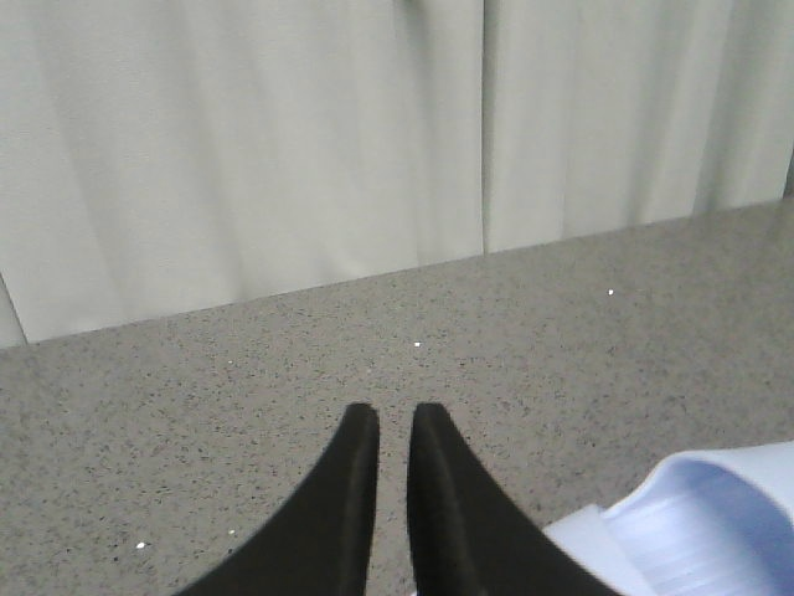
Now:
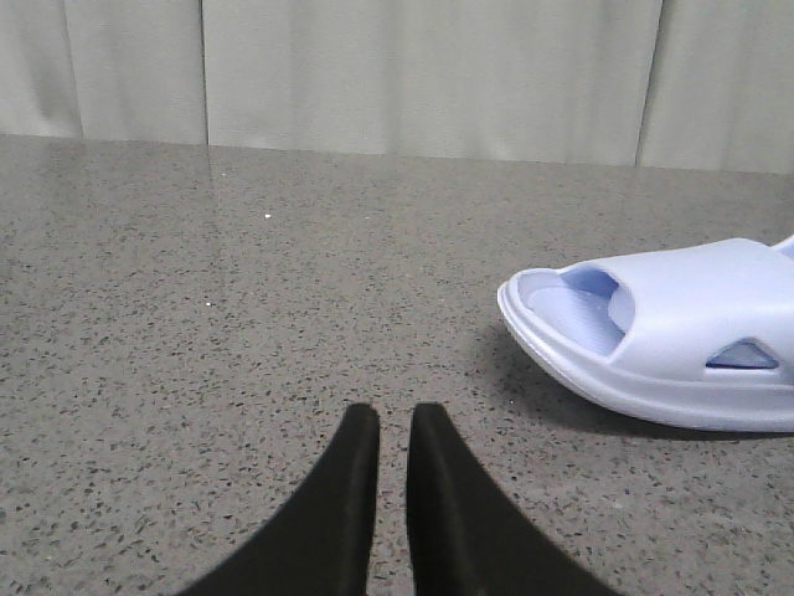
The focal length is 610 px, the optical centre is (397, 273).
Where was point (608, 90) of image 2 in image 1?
[446, 191]
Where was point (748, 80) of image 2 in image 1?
[574, 155]
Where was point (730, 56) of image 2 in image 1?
[554, 139]
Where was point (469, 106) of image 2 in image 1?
[311, 233]
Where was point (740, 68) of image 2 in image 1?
[565, 147]
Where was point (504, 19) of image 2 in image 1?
[328, 148]
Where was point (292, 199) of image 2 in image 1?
[138, 430]
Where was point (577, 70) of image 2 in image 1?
[413, 180]
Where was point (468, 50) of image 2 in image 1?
[297, 183]
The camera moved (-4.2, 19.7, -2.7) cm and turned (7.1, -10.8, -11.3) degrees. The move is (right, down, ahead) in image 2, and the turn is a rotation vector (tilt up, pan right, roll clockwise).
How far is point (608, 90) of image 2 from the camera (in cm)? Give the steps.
Same point in image 1: (446, 191)
Lens distortion: small
Corrected for the turn = (446, 191) rotated by (-7.1, 10.8, 11.3) degrees = (572, 288)
Disparity in y = 288 - 90 = 198 px
Pixels from centre = 288 - 273 = 15 px
Depth = (focal length × move down - pixels from centre × move ahead) / disparity = (610 × 19.7 - 15 × (-2.7)) / 198 = (12017 - (-40.5)) / 198 = 12057.5 / 198 = 60.9 cm
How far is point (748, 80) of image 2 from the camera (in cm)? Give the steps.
Same point in image 1: (574, 155)
Lens distortion: small
Corrected for the turn = (574, 155) rotated by (-7.1, 10.8, 11.3) degrees = (718, 276)
Disparity in y = 276 - 80 = 196 px
Pixels from centre = 276 - 273 = 3 px
Depth = (focal length × move down - pixels from centre × move ahead) / disparity = (610 × 19.7 - 3 × (-2.7)) / 196 = (12017 - (-8.1)) / 196 = 12025.1 / 196 = 61.4 cm
